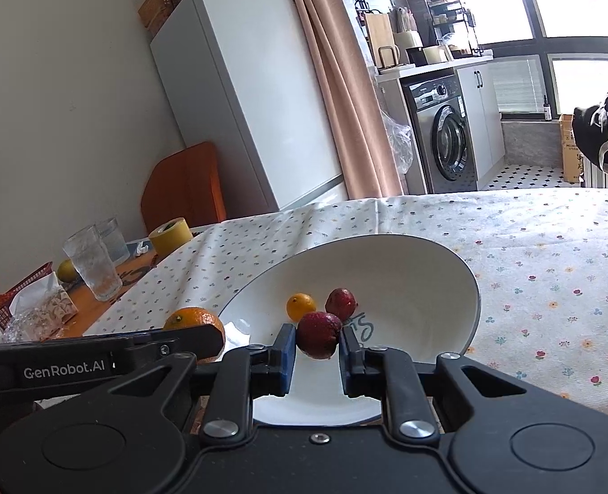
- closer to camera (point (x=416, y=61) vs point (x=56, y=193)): point (x=56, y=193)
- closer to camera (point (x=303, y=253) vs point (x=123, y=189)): point (x=303, y=253)
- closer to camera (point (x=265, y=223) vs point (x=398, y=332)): point (x=398, y=332)
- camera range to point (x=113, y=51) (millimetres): 1089
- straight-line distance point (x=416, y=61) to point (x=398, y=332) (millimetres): 1925
